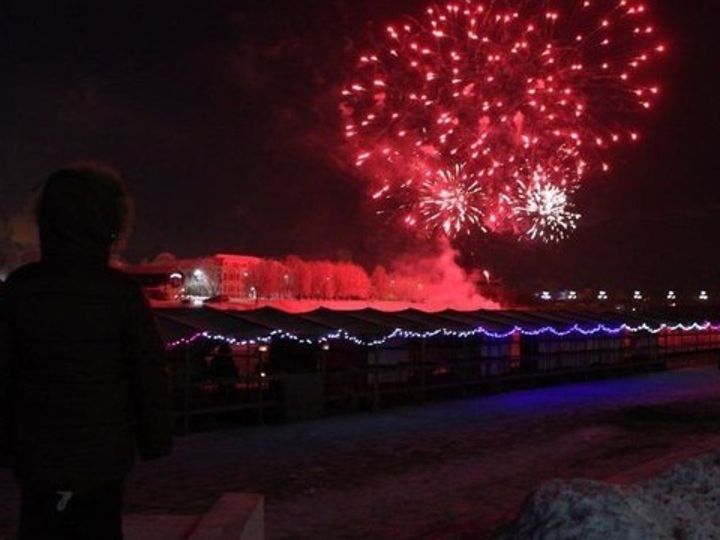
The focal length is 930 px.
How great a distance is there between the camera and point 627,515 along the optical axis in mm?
6863

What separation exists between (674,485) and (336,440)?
25.5ft

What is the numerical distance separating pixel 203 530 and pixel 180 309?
54.8 feet

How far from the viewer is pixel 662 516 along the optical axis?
7.66m

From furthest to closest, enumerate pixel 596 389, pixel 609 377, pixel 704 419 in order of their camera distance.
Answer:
pixel 609 377, pixel 596 389, pixel 704 419

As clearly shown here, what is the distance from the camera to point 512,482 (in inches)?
494

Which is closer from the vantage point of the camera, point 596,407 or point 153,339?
point 153,339

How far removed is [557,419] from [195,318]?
27.0 feet

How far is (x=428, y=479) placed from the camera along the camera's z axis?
1282 cm

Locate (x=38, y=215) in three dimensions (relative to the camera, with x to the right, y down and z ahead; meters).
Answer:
(-1.22, -0.21, 3.59)

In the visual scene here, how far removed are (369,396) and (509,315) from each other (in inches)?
431

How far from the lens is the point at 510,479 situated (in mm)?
12794

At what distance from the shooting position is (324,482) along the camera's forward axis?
41.3ft

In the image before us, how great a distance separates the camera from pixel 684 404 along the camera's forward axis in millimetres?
23657

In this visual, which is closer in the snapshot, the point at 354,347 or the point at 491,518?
the point at 491,518

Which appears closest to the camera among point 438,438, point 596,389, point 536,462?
point 536,462

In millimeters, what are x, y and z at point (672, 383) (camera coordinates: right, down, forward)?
(10576, 3841, 30934)

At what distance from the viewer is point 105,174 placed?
12.2 feet

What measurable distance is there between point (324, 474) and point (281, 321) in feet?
30.4

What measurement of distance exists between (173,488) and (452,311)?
65.1 feet

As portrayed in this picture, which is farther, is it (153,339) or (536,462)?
(536,462)

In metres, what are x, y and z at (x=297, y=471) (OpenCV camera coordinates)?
(-0.89, 2.90, 13.41)

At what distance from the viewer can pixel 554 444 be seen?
1632 centimetres
